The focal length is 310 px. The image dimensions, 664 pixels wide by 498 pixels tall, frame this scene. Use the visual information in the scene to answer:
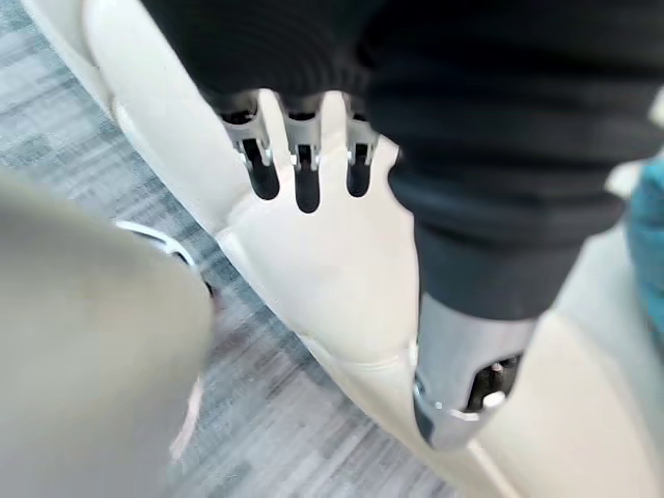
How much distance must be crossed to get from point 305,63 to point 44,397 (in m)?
0.177

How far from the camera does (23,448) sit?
0.131m

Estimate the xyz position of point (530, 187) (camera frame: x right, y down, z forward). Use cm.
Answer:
(2.8, -1.0, 4.7)

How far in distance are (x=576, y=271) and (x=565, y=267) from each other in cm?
25.9

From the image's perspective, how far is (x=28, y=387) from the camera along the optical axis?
0.440ft

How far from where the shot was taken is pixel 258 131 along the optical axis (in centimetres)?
14.2

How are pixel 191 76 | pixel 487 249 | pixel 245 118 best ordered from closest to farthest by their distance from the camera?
1. pixel 487 249
2. pixel 191 76
3. pixel 245 118

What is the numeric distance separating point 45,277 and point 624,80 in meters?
0.208

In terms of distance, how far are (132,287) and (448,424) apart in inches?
7.61

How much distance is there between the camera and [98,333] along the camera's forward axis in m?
0.166

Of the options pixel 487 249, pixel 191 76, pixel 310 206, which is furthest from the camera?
pixel 310 206

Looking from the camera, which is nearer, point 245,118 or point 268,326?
point 245,118

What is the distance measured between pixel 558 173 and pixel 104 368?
20.8 cm

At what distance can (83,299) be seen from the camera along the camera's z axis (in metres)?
0.163

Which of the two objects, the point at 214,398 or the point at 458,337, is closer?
the point at 458,337

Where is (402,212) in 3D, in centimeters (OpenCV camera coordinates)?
(5.3, -4.0, 27.6)

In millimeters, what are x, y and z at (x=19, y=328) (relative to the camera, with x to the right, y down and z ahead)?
(-138, 30, 134)

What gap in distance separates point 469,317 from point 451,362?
0.013 meters

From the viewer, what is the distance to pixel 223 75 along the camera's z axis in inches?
2.81

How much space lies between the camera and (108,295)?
0.580 feet

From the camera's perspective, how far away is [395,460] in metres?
0.749

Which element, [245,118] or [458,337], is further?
[245,118]

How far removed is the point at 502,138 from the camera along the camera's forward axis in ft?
0.146
